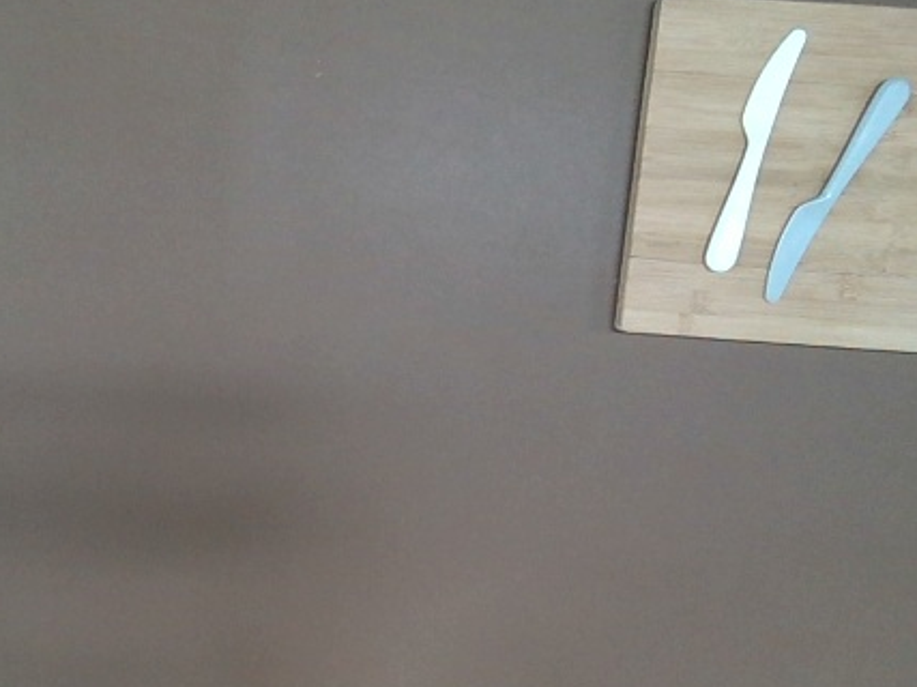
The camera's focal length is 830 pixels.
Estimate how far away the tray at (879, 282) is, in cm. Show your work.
True size ≈ 24.0 cm
Edges: (817, 343), (838, 5)
Size in pixels = √((838 − 817)² + (343 − 5)²) = 339 px
Distance = focal length × true size / size in pixels = 830 × 24.0 / 339 = 58.8 cm
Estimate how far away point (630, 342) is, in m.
0.639
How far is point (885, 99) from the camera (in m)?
0.589
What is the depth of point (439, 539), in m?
0.674
